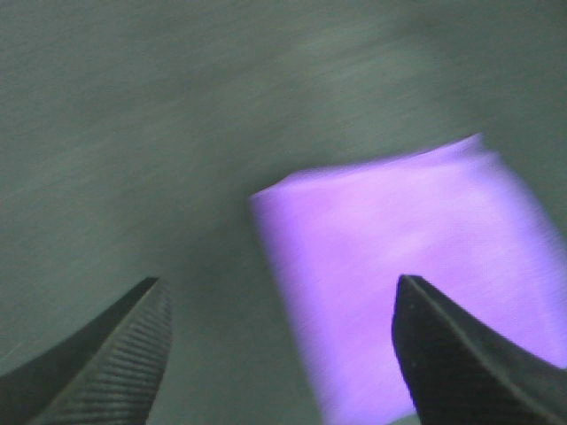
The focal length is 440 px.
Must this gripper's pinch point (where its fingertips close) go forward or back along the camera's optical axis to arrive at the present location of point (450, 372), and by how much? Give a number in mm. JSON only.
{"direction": "back", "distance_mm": 33}

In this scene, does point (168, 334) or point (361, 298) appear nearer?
point (168, 334)

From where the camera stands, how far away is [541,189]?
27.5cm

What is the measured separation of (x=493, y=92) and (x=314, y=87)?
11.2 cm

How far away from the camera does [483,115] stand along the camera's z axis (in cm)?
27.6

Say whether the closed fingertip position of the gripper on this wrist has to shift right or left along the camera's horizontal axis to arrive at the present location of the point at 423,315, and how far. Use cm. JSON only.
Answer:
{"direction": "right", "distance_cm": 3.2}

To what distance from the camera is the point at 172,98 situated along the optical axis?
0.267 m

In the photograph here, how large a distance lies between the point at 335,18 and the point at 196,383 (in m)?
0.238

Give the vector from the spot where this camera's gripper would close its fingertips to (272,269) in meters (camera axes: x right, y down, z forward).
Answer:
(-0.006, 0.014, 0.138)

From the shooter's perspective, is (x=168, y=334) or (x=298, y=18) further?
(x=298, y=18)

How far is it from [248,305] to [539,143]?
205mm

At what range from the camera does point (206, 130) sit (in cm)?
26.6

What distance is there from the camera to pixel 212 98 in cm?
26.9

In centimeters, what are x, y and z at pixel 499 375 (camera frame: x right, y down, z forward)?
(3.6, 3.0, 7.2)

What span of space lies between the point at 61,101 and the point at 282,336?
19.2 centimetres

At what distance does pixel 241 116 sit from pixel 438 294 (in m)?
0.189

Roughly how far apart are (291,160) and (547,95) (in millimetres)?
167

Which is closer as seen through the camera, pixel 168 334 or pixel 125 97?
pixel 168 334

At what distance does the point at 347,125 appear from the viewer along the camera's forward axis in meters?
0.271

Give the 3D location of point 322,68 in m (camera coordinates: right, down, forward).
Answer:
(0.026, -0.078, 0.275)

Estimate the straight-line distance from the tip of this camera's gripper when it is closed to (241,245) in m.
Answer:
0.140

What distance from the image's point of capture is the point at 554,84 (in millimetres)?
278

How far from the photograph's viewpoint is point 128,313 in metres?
0.094

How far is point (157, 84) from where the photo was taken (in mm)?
268

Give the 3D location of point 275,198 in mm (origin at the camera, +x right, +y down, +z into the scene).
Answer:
(-4, 3, 265)
